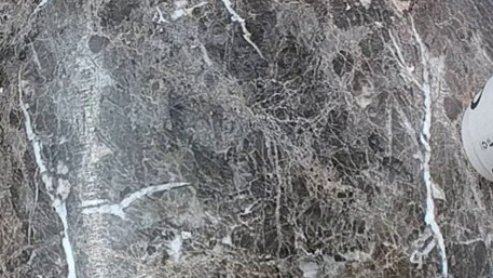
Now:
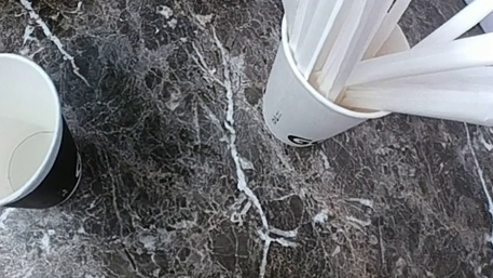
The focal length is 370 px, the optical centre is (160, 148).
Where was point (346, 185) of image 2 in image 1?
out of view
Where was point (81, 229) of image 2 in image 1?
[227, 239]
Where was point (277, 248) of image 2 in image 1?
out of view
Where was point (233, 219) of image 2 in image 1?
[413, 258]
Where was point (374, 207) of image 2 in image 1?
out of view
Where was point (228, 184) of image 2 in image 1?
[415, 214]
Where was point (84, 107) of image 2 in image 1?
[254, 83]
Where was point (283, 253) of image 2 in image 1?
out of view
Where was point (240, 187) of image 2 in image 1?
[427, 220]
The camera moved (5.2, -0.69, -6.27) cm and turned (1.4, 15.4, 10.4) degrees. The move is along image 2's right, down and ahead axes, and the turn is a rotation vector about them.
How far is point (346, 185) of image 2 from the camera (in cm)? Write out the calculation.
In image 1: out of view, so can't triangulate
Depth ≈ 27.8 cm
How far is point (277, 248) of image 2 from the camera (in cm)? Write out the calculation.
In image 1: out of view, so can't triangulate
Depth ≈ 26.7 cm
